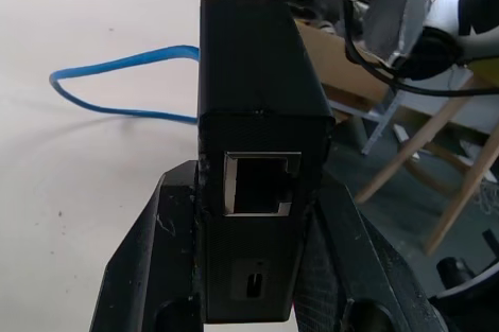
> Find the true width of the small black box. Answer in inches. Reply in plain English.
The small black box measures 0.8 inches across.
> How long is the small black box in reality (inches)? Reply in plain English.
The estimate for the length of the small black box is 2.8 inches.
